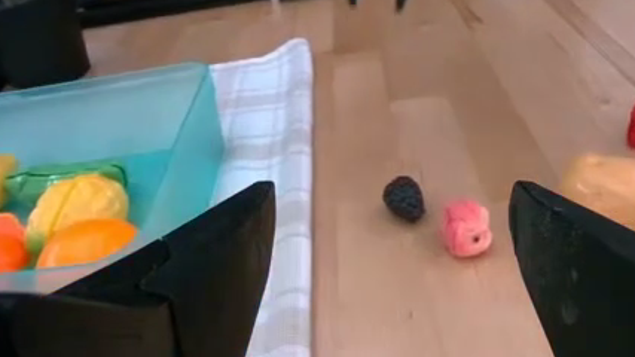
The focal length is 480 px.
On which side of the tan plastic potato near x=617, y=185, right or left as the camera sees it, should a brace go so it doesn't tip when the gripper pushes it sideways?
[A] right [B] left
[A]
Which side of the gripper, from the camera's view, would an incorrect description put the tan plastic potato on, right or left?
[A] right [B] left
[B]
